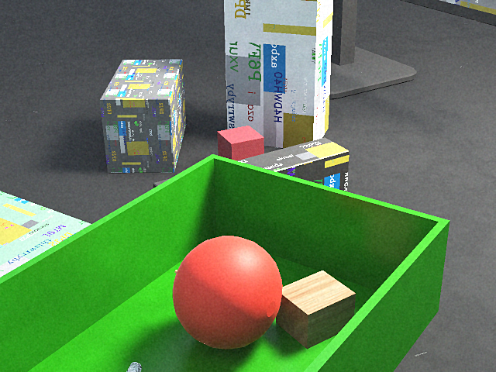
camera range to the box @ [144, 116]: 71.1 centimetres.
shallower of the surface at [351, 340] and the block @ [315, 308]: The surface at [351, 340].
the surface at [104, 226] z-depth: 50.0 centimetres.
